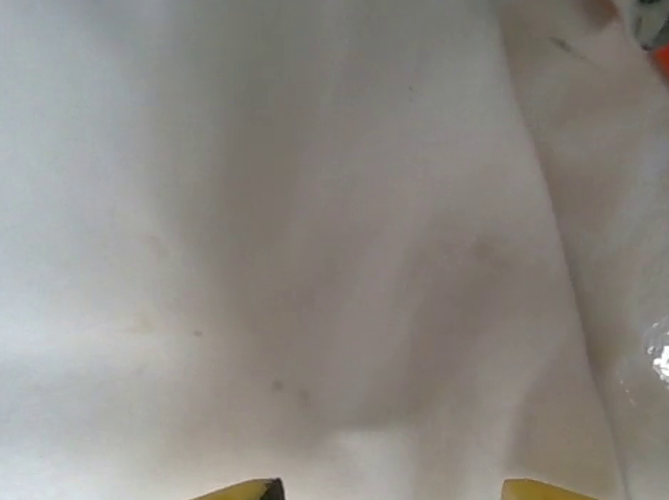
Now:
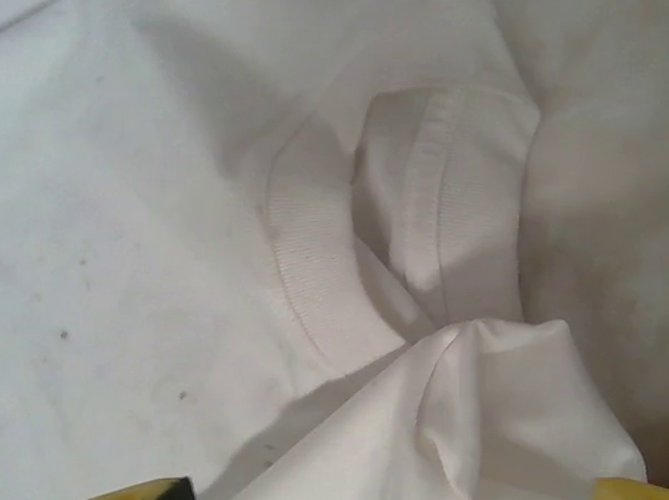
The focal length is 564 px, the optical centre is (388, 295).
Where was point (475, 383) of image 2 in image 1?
out of view
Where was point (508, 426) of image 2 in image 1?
out of view
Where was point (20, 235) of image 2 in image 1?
out of view
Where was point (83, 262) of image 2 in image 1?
out of view
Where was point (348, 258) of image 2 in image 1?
out of view
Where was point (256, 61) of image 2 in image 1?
out of view
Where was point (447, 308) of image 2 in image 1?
out of view
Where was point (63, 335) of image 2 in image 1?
out of view
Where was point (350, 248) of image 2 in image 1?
out of view
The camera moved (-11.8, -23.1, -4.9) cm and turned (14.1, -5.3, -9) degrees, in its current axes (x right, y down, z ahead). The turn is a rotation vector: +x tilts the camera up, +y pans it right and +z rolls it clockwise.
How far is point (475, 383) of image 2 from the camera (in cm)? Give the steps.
Match in image 1: out of view, so can't triangulate
Depth by eye ≈ 15.7 cm
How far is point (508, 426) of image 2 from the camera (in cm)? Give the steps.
Match in image 1: out of view, so can't triangulate
Depth by eye ≈ 15.8 cm
